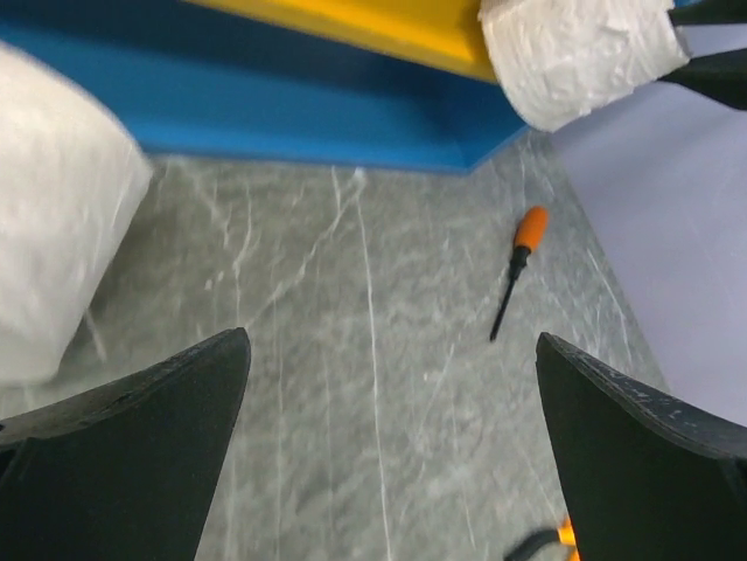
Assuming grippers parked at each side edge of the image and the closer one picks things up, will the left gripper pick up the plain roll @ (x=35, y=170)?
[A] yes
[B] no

[A]

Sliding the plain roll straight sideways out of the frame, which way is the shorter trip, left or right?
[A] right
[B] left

[B]

